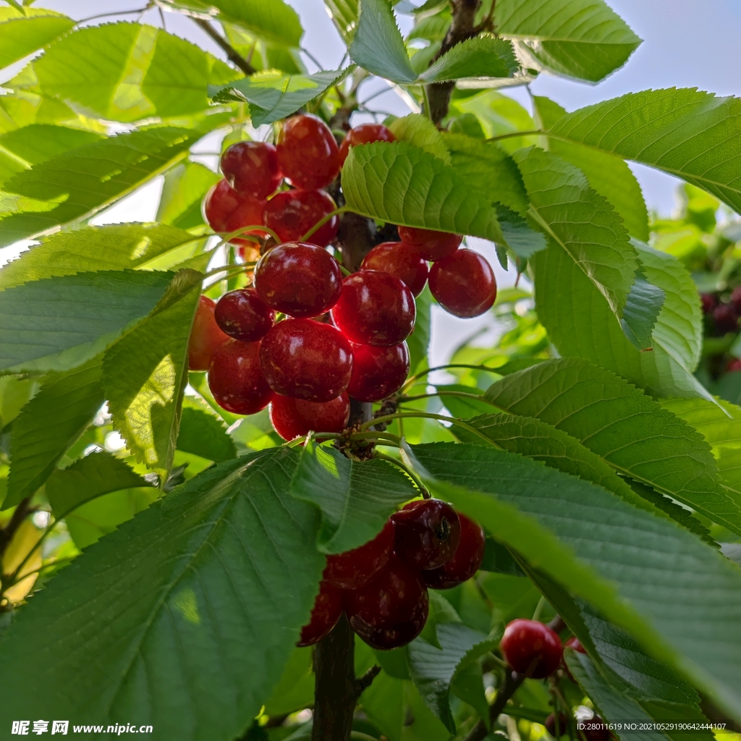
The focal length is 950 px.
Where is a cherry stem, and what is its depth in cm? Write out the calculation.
Pixel: (323, 221)
Edge pixels: (278, 241), (346, 206)
Apparent span = sqrt((346 - 278)^2 + (241 - 206)^2) = 76 px
True span: about 2.3 cm
Distance = focal length * true span / apparent span = 950 * 2.3 / 76 = 28.8 cm
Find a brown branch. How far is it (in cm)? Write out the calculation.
Pixel: (225, 47)
Edge pixels: (193, 16), (252, 74)
Apparent span = sqrt((252 - 193)^2 + (74 - 16)^2) = 83 px
True span: about 3.2 cm
Distance = focal length * true span / apparent span = 950 * 3.2 / 83 = 36.6 cm
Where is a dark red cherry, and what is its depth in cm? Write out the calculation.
Pixel: (389, 606)
Edge pixels: (364, 640), (415, 569)
Apparent span = sqrt((415 - 364)^2 + (640 - 569)^2) = 87 px
True span: about 2.4 cm
Distance = focal length * true span / apparent span = 950 * 2.4 / 87 = 26.2 cm
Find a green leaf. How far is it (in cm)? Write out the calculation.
Pixel: (153, 374)
Edge pixels: (137, 460), (181, 271)
Apparent span = sqrt((181 - 137)^2 + (460 - 271)^2) = 194 px
True span: about 5.6 cm
Distance = focal length * true span / apparent span = 950 * 5.6 / 194 = 27.4 cm
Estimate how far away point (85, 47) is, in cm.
35.0
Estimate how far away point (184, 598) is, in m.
0.214
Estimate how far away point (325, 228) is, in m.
0.294
